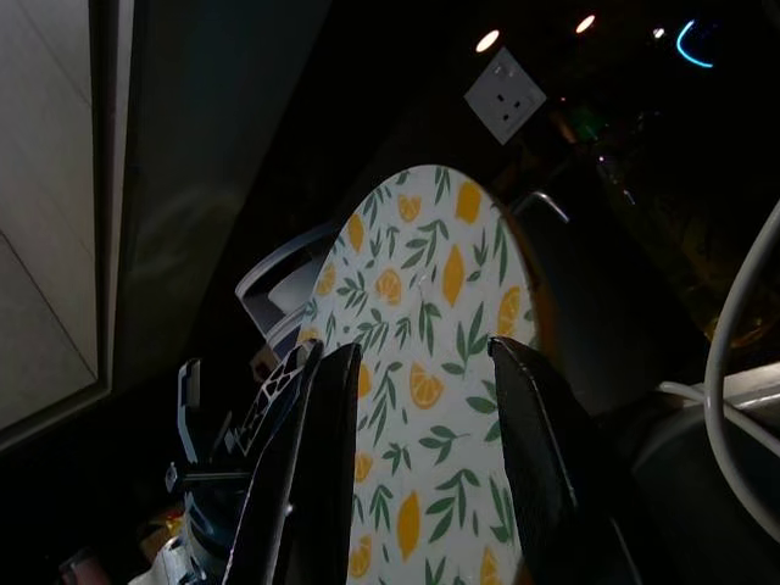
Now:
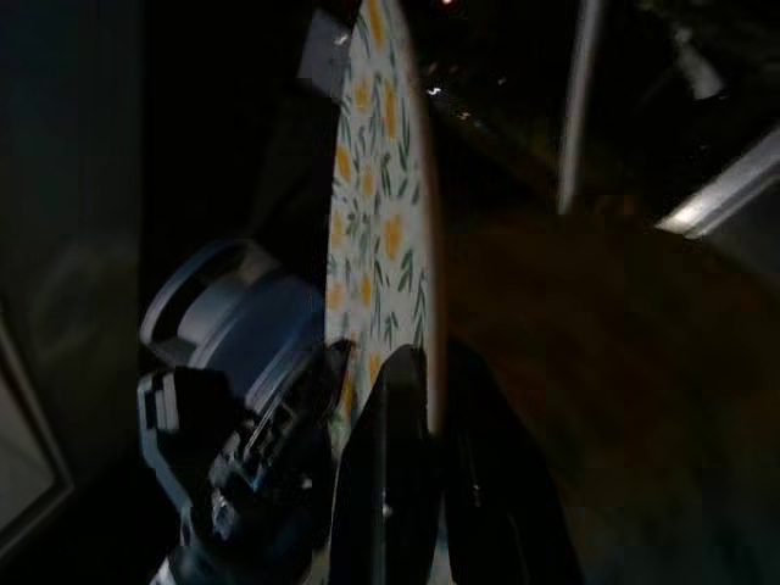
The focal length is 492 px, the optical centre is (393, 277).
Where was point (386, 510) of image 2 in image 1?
on the gripper
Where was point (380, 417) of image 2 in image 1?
on the gripper
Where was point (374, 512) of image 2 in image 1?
on the gripper
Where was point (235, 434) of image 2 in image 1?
on the gripper
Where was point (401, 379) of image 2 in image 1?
on the gripper
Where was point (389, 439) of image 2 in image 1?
on the gripper
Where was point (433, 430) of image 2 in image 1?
on the gripper
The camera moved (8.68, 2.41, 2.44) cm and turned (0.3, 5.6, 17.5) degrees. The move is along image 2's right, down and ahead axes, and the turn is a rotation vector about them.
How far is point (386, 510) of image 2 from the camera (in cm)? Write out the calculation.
In image 1: it moves with the camera, so can't triangulate
Estimated depth ≈ 6.7 cm
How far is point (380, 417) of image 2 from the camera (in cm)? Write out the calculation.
In image 1: it moves with the camera, so can't triangulate
Estimated depth ≈ 7.8 cm
